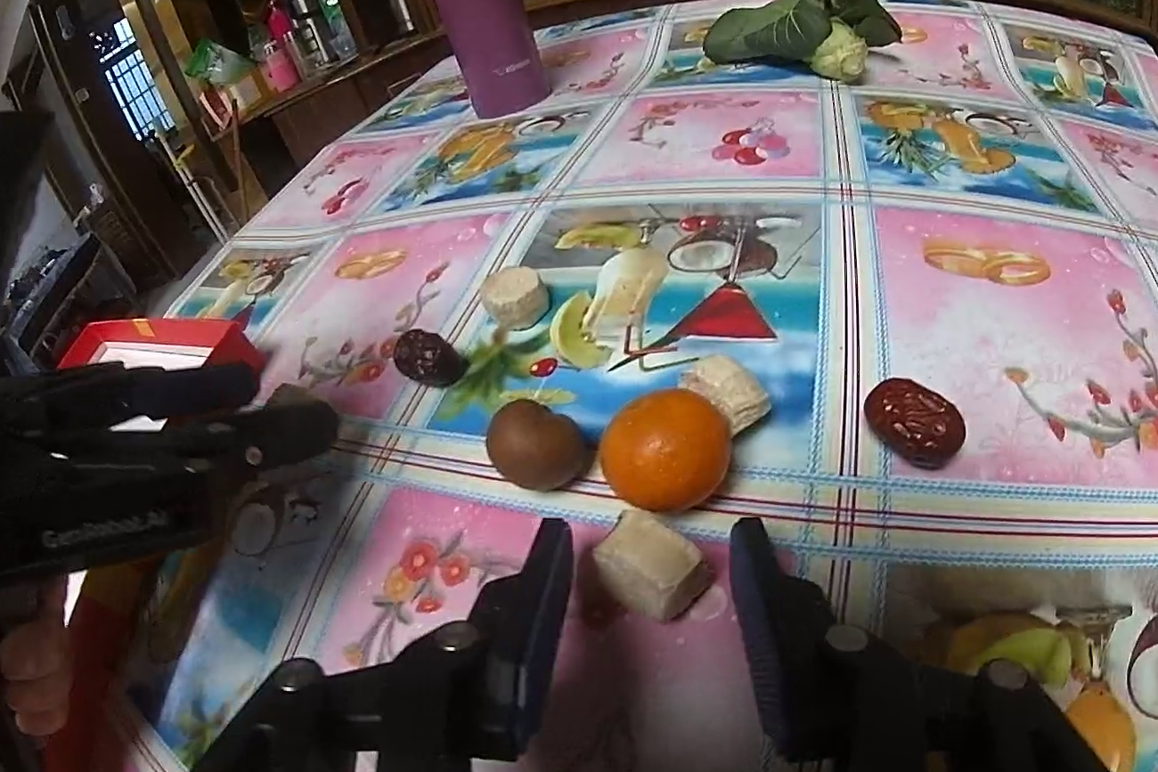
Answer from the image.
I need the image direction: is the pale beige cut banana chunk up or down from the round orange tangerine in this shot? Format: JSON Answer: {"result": "down"}
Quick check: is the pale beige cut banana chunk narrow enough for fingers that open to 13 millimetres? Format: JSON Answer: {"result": false}
